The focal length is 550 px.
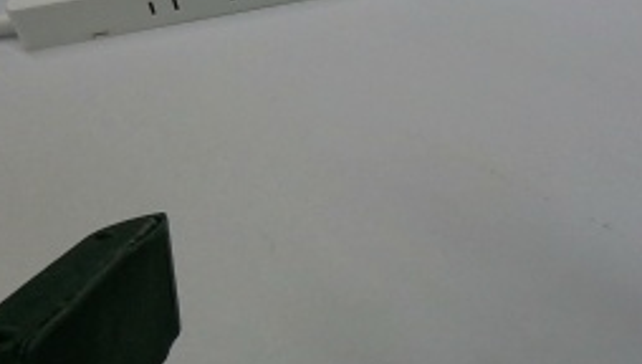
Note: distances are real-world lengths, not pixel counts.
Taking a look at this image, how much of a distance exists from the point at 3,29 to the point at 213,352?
252 millimetres

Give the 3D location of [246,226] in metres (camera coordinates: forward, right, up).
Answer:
(0.202, -0.026, -0.016)

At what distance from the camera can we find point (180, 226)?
0.675ft

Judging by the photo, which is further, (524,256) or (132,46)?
(132,46)

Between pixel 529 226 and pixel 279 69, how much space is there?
148 millimetres

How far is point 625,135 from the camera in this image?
0.709 feet

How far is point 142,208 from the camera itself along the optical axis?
214 mm

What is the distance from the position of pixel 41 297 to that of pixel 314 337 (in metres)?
0.106

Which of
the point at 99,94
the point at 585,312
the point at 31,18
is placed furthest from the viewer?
the point at 31,18

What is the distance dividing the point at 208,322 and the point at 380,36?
181 millimetres

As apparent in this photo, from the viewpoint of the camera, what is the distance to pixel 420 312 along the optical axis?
167 mm

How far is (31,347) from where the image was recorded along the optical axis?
0.203 feet

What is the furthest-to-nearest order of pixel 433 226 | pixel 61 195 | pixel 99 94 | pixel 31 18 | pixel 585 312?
pixel 31 18 > pixel 99 94 > pixel 61 195 > pixel 433 226 > pixel 585 312

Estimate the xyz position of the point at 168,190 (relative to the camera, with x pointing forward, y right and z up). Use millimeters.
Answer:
(221, -59, -4)

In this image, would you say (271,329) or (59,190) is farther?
(59,190)

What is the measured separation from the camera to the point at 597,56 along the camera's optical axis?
0.258m

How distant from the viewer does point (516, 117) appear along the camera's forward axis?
231mm

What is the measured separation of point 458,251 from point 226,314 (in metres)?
0.079

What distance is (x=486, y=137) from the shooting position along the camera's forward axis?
0.223 metres

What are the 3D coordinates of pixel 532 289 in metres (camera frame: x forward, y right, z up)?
(0.168, 0.067, -0.034)

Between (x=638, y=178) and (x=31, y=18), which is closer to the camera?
(x=638, y=178)

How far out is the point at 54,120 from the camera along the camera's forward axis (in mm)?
264

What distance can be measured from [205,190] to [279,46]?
0.350 feet
